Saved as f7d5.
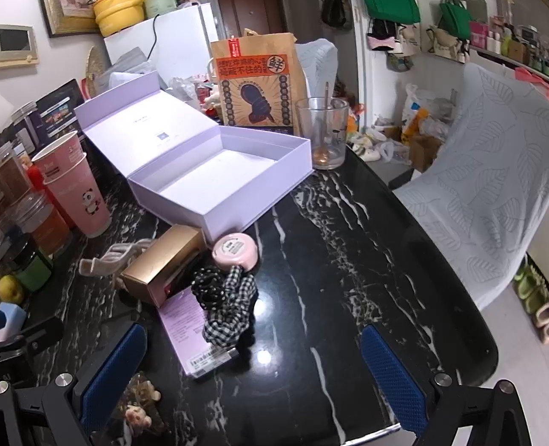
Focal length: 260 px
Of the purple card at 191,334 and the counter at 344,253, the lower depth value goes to the purple card.
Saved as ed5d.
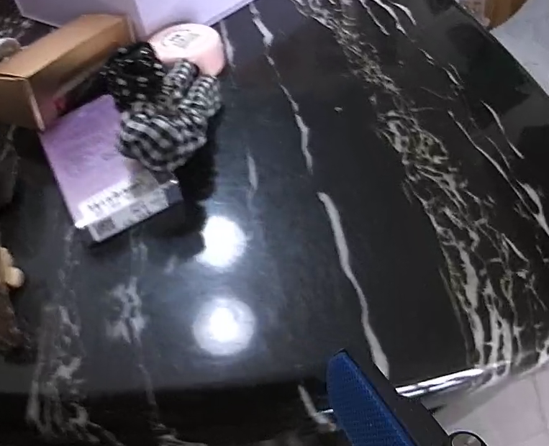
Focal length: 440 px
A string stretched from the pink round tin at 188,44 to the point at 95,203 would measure 13 cm.
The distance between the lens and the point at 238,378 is 16 cm.
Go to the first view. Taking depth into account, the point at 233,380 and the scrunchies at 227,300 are 7 cm apart.
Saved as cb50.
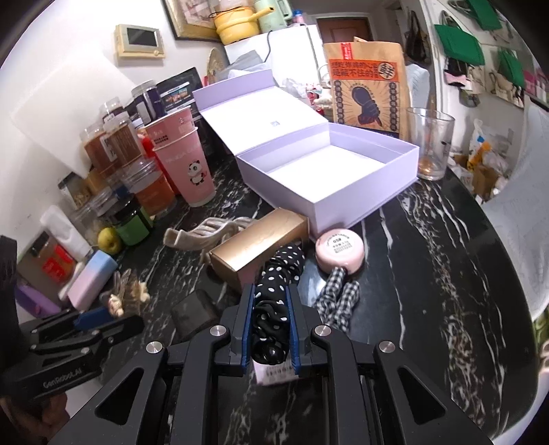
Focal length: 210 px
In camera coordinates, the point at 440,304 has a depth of 14 cm.
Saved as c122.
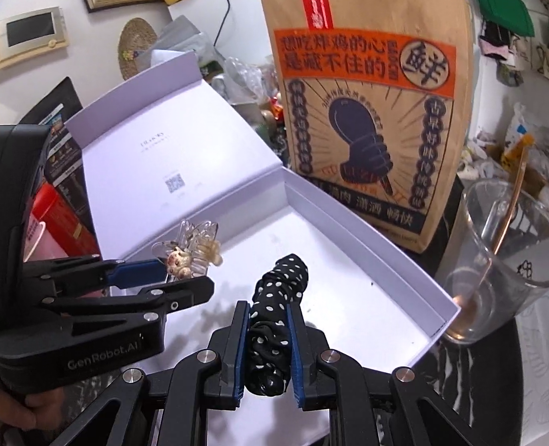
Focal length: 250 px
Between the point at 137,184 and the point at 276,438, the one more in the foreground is the point at 276,438.
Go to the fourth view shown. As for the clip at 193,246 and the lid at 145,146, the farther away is the lid.
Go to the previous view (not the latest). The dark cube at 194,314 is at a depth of 17 cm.
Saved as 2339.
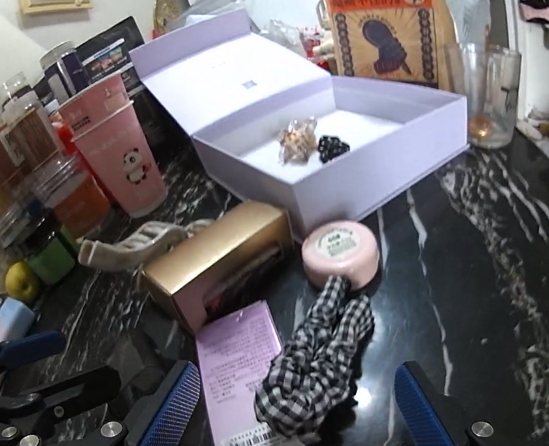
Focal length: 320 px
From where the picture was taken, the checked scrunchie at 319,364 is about 13 cm away.
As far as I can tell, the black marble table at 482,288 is 16 cm from the camera.
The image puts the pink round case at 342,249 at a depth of 19 cm.
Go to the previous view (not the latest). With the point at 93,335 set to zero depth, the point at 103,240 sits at 16 cm.
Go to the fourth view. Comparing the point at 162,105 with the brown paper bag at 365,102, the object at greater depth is the point at 162,105.
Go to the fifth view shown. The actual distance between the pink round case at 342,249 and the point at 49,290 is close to 37 cm.
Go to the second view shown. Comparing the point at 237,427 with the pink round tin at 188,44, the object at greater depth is the pink round tin at 188,44.
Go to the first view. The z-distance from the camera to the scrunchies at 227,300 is 22 cm.
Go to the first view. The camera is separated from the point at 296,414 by 17 cm.
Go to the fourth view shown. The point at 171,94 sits 32 cm from the camera.
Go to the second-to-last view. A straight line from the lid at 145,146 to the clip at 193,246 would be 19 cm long.
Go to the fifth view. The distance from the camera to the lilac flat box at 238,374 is 15 cm.
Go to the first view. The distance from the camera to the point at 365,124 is 205 cm.
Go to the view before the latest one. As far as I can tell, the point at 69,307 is 8 cm from the camera.
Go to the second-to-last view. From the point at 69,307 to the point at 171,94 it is 34 cm.
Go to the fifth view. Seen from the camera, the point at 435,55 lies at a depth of 31 cm.
